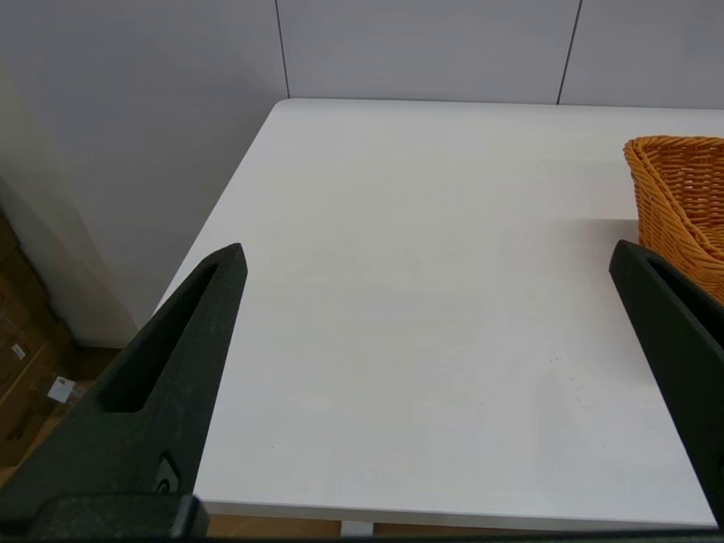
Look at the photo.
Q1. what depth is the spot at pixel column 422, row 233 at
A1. From the look of it, the spot at pixel column 422, row 233 is 48 centimetres from the camera.

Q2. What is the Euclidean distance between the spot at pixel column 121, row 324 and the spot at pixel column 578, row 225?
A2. The segment joining the spot at pixel column 121, row 324 and the spot at pixel column 578, row 225 has a length of 103 centimetres.

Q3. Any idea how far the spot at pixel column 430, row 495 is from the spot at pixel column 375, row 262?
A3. The real-world distance between the spot at pixel column 430, row 495 and the spot at pixel column 375, row 262 is approximately 22 centimetres.

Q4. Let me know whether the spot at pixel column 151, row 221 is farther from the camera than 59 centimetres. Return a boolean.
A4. true

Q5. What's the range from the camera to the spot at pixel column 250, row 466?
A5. The camera is separated from the spot at pixel column 250, row 466 by 30 centimetres.

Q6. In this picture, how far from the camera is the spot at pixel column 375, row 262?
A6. The picture puts the spot at pixel column 375, row 262 at a depth of 45 centimetres.

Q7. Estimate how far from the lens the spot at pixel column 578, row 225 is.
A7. From the look of it, the spot at pixel column 578, row 225 is 48 centimetres from the camera.

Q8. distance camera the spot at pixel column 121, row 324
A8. The spot at pixel column 121, row 324 appears at a camera distance of 115 centimetres.

